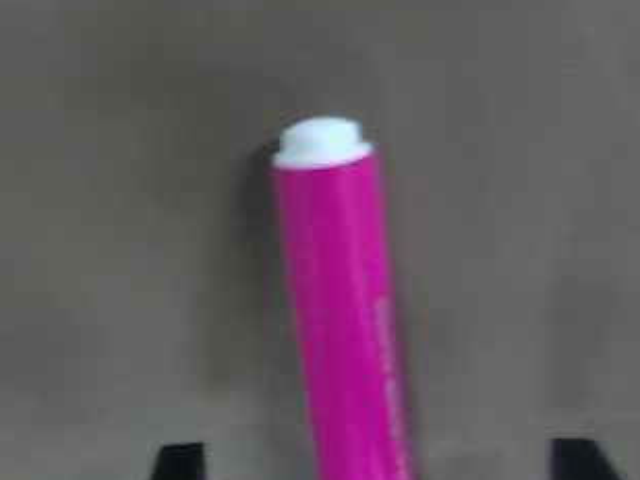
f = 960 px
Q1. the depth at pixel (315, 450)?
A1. Depth: 6.8 in.

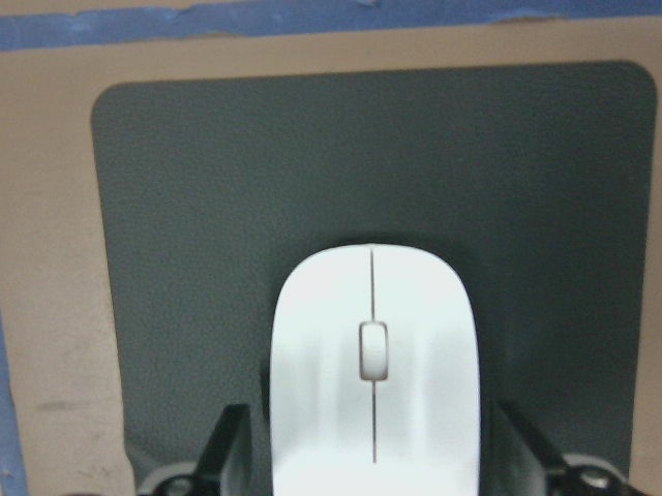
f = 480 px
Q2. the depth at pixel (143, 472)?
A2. Depth: 6.4 in.

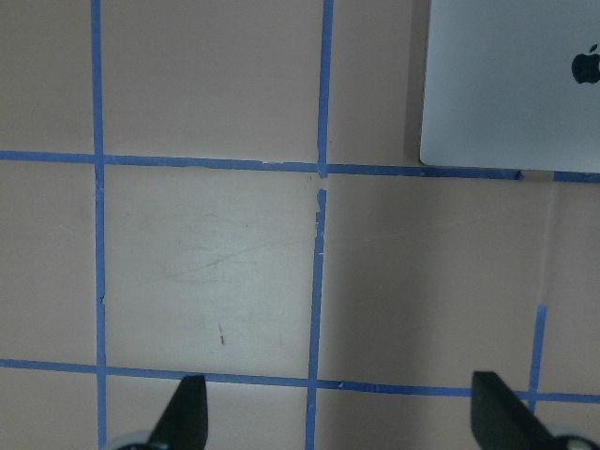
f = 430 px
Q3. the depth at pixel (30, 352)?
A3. Depth: 19.6 in.

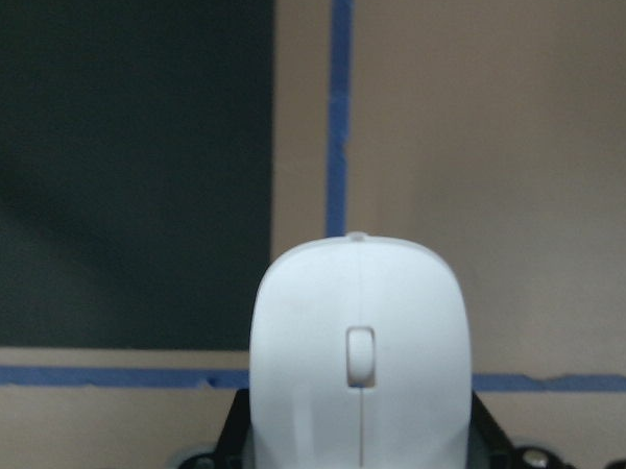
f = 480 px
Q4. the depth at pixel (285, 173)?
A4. Depth: 9.1 in.

